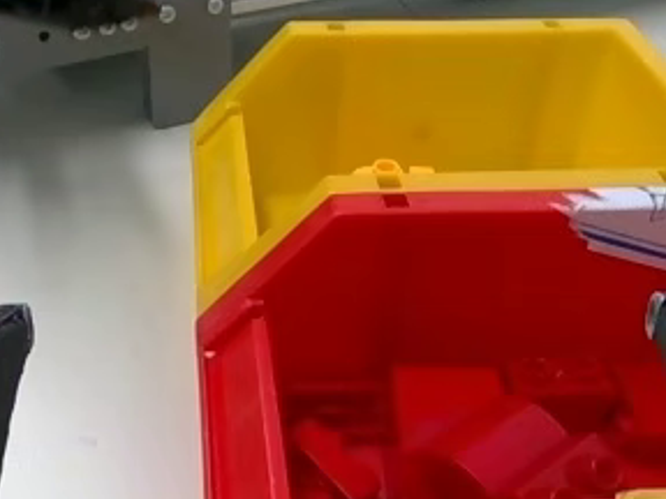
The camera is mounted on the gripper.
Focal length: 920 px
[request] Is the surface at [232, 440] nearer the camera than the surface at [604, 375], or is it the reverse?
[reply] The surface at [232, 440]
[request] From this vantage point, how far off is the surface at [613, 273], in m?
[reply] About 0.268 meters
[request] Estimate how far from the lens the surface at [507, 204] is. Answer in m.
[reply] About 0.253 meters
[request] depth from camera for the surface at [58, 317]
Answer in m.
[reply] About 0.319 meters
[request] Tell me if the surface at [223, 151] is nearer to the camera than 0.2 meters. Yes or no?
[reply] No
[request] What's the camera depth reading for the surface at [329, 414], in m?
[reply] About 0.270 meters
